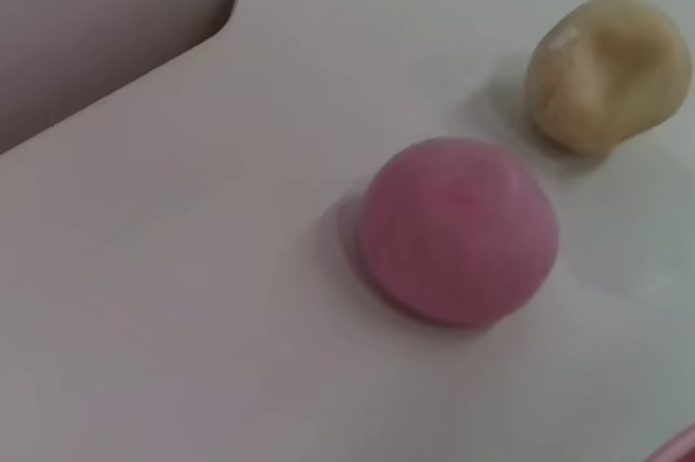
(1) How wide does the hand have to open to take the small solid pink dome at (457, 222)?
1. 11 centimeters 2. 6 centimeters
Solution: 2
